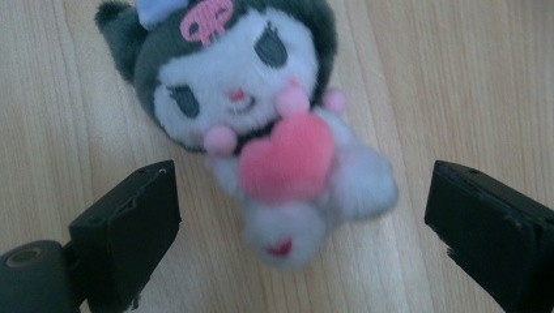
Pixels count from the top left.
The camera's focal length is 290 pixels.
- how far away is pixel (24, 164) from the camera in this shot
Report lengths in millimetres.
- 133 millimetres
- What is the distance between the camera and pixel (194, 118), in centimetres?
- 8.6 centimetres
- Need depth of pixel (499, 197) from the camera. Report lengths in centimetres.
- 6.5 centimetres
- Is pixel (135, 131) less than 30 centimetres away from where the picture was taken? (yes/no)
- Yes
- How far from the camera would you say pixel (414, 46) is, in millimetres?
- 135 millimetres
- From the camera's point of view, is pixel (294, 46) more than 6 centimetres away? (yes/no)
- Yes
